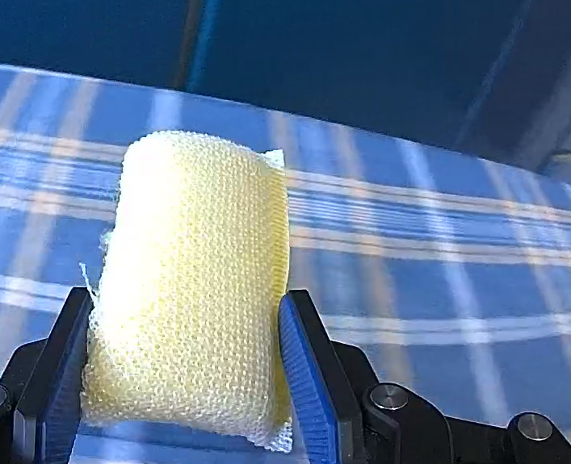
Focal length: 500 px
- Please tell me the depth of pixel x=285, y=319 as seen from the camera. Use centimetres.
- about 11.5 cm
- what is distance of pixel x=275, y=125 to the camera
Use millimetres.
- about 282 mm
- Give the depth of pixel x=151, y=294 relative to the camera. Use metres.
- about 0.106 m
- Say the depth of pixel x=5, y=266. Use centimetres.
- about 17.3 cm
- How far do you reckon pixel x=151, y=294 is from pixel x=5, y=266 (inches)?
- about 4.1 in
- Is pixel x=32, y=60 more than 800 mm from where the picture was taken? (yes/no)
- no
